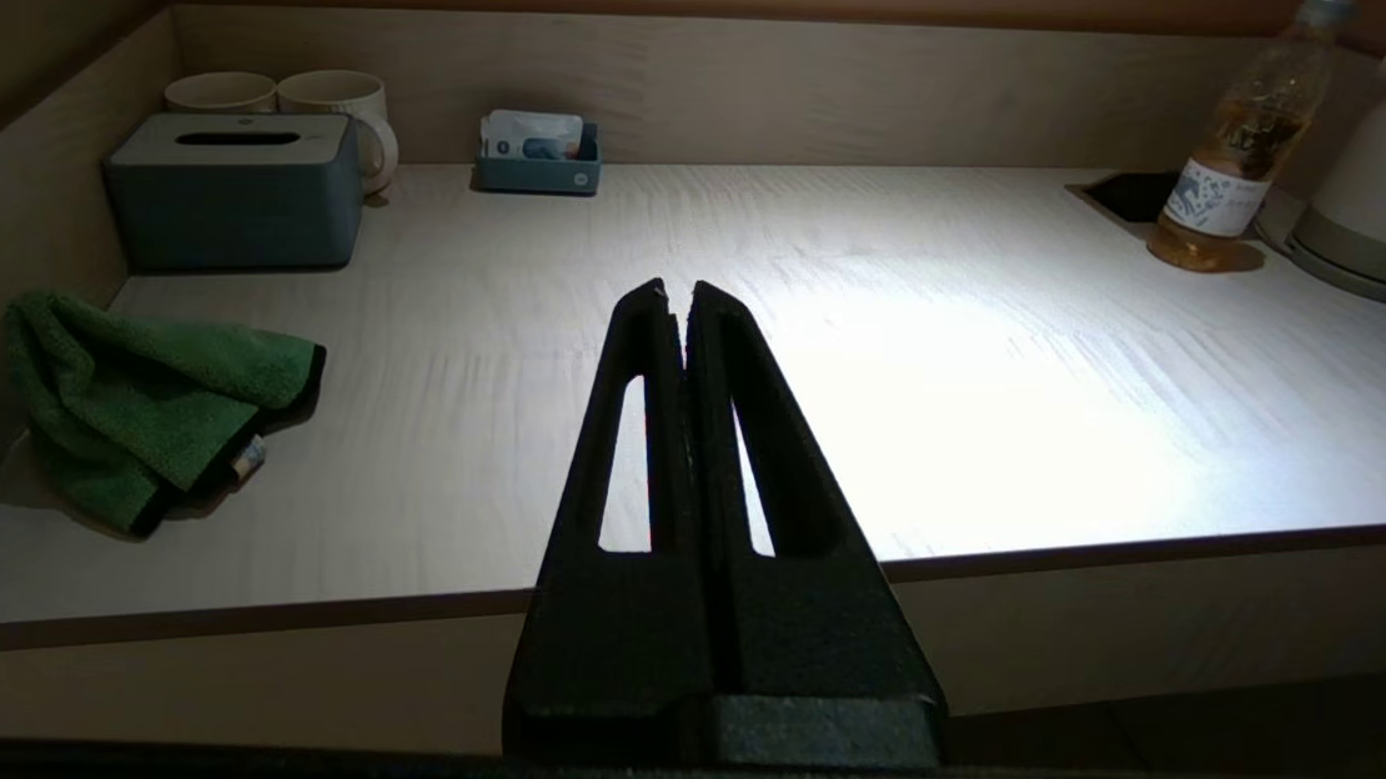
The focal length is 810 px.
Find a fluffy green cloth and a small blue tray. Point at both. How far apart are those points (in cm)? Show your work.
Fluffy green cloth: pixel (150, 393), depth ≈ 42.6 cm
Small blue tray: pixel (506, 175), depth ≈ 75.9 cm
Offset across the image ≈ 23.5 cm
Depth offset = 75.9 - 42.6 = 33.3 cm
Distance = √(offset across the image² + depth offset²) = √(23.5² + 33.3²) = 40.8 cm
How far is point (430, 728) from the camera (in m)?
0.447
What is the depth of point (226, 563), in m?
0.399
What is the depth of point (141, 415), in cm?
41.6
